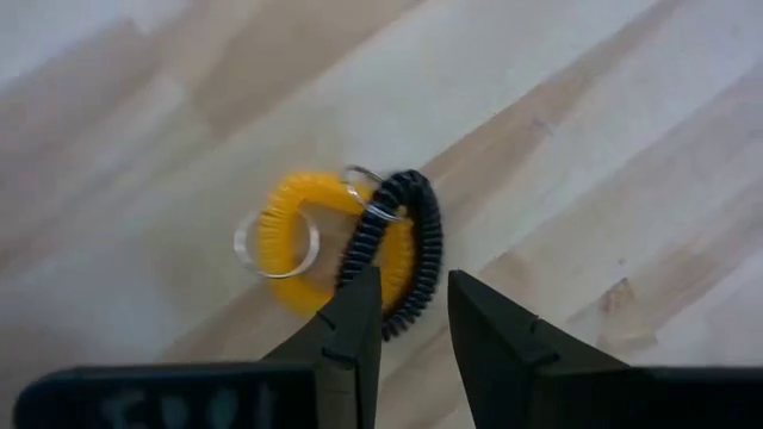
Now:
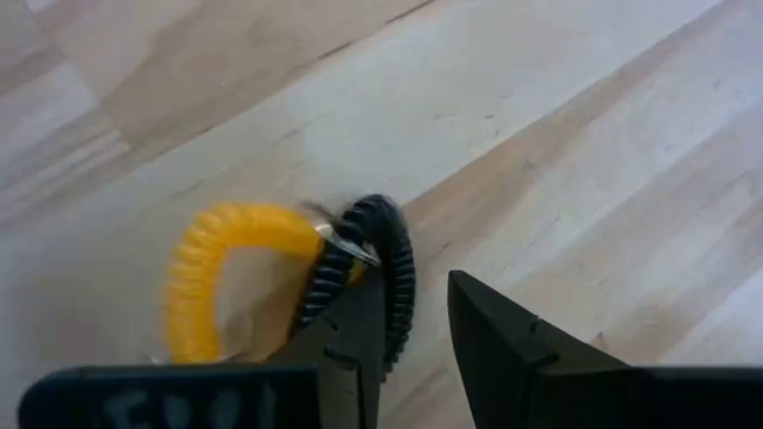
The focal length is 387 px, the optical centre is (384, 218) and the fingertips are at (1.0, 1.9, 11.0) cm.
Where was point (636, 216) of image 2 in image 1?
[650, 166]
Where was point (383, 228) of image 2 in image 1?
[414, 193]
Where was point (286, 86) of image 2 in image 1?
[327, 70]
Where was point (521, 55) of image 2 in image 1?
[521, 27]
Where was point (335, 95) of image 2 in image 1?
[366, 76]
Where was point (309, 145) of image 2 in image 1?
[348, 119]
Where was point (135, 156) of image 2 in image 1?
[216, 136]
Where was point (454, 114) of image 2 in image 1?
[465, 84]
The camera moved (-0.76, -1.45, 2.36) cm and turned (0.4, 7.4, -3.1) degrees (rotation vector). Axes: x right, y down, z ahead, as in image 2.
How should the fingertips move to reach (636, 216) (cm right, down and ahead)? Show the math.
Match in image 1: (650, 166)
Lens distortion: small
With the camera's turn undone = (650, 166) rotated by (-0.4, -7.4, 3.1) degrees = (584, 185)
Shift in x = 584 - 636 = -52 px
Pixels from centre = 584 - 384 = 200 px
Depth = (focal length * move right - pixels from centre * move ahead) / shift = (387 * (-0.76) - 200 * 2.36) / (-52) = (-294.12 - 472) / (-52) = -766.12 / (-52) = 14.7 cm
Right of the camera = (x - centre x) * depth / focal length = (636 - 384) * 14.7 / 387 = 9.6 cm
Down from the camera = (y - centre y) * depth / focal length = (216 - 218) * 14.7 / 387 = -0.1 cm
From the fingertips = (right, down, depth) - fingertips = (9.6, -0.1, 14.7) - (1.0, 1.9, 11.0) = (8.6, -2.0, 3.7) cm
Is that point where the fingertips would close? no
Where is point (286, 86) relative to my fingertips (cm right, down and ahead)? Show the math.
Match in image 1: (327, 70)
Lens distortion: small
With the camera's turn undone = (327, 70) rotated by (-0.4, -7.4, 3.1) degrees = (283, 65)
Shift in y = 65 - 86 = -21 px
Pixels from centre = 65 - 218 = -153 px
Depth = (focal length * move down - pixels from centre * move ahead) / shift = (387 * (-1.45) - (-153) * 2.36) / (-21) = (-561.15 - (-361.08)) / (-21) = -200.07 / (-21) = 9.5 cm
Right of the camera = (x - centre x) * depth / focal length = (286 - 384) * 9.5 / 387 = -2.4 cm
Down from the camera = (y - centre y) * depth / focal length = (86 - 218) * 9.5 / 387 = -3.2 cm
From the fingertips = (right, down, depth) - fingertips = (-2.4, -3.2, 9.5) - (1.0, 1.9, 11.0) = (-3.4, -5.1, -1.5) cm
Is that point where the fingertips would close? no
